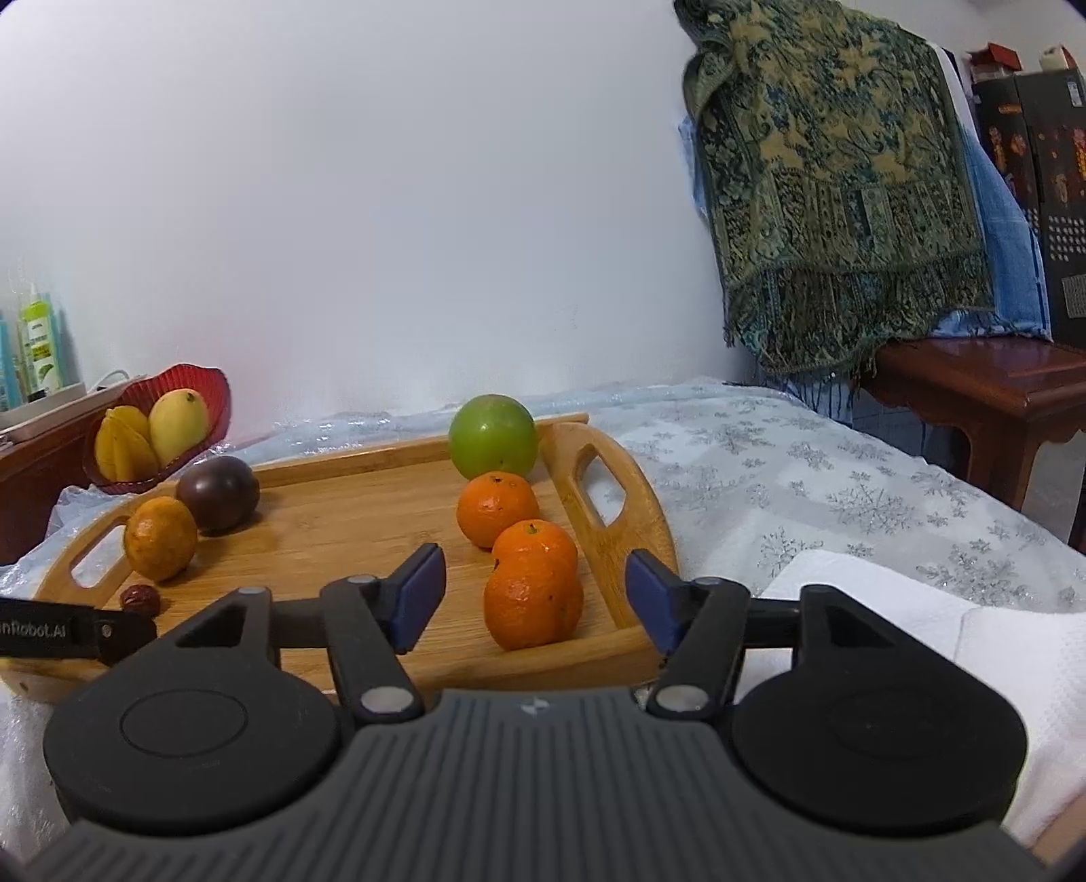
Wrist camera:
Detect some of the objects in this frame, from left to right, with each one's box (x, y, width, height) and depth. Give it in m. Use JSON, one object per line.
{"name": "wooden tray", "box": [0, 415, 677, 287], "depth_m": 0.306}
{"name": "red fruit bowl", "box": [83, 364, 148, 131], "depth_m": 0.530}
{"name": "small brown nut", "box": [119, 584, 43, 33], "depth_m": 0.201}
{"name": "yellow pear", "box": [149, 389, 61, 78], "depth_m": 0.432}
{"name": "dark purple fruit", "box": [176, 456, 84, 78], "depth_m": 0.288}
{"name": "green apple", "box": [449, 394, 89, 86], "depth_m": 0.302}
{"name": "green patterned shawl", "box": [675, 0, 316, 375], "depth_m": 0.600}

